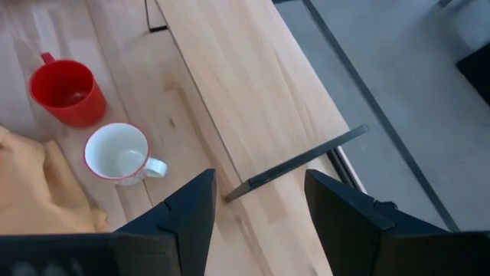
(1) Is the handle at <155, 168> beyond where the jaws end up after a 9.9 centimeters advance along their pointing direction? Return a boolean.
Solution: True
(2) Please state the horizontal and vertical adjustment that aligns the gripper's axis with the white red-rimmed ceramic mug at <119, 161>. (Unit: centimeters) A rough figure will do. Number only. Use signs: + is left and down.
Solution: [+23, +13]
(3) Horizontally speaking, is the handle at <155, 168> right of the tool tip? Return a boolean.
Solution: False
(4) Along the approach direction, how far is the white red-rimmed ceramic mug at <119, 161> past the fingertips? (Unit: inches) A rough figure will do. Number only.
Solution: 12
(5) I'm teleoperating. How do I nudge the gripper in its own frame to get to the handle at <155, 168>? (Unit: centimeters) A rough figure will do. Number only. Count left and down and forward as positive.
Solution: [+14, +11, +23]
